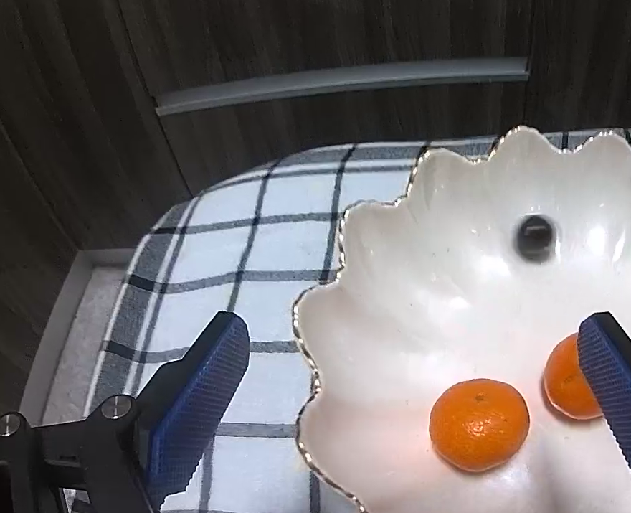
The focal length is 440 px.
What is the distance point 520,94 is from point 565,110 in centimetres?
8.9

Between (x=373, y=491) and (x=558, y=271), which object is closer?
(x=373, y=491)

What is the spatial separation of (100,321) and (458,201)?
0.921 metres

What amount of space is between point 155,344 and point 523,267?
24.7 cm

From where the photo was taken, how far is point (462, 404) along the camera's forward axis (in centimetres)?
18.0

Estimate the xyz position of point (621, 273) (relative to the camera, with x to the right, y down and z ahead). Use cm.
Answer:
(19.5, 1.7, 23.6)

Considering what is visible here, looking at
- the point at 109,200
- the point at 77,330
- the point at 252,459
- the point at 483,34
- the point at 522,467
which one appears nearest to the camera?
the point at 522,467

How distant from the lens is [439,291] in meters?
0.254

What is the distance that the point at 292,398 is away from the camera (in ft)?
0.801

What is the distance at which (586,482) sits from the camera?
0.556 feet

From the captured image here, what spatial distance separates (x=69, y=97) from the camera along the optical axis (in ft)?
2.139

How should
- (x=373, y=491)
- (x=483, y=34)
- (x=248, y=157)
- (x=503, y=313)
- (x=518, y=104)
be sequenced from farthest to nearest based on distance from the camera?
(x=248, y=157), (x=518, y=104), (x=483, y=34), (x=503, y=313), (x=373, y=491)

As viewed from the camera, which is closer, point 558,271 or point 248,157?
point 558,271

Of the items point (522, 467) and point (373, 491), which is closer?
point (373, 491)

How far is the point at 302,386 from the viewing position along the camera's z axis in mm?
248

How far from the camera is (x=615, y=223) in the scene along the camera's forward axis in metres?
0.238

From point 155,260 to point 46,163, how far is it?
0.643 m

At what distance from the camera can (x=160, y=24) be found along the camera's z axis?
54.8 cm

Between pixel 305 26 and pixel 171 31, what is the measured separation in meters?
0.201

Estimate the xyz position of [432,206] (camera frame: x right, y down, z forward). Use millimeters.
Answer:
(68, -29, 252)

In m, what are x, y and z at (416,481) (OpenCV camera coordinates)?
(0.041, 0.107, 0.185)

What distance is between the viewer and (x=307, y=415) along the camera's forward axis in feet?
0.561

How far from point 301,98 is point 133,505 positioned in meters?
0.629
